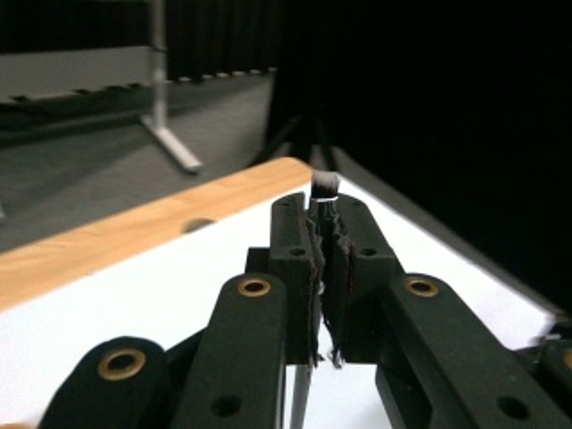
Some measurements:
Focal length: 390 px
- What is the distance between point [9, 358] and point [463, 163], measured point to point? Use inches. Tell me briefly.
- The Euclidean distance from point [9, 358] to point [463, 163] measures 46.9 inches.
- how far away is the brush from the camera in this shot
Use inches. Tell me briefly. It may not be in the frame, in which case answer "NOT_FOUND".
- Looking through the camera, the brush is about 4.2 inches away.
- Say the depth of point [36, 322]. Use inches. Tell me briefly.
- From the lens, point [36, 322] is about 13.8 inches away.
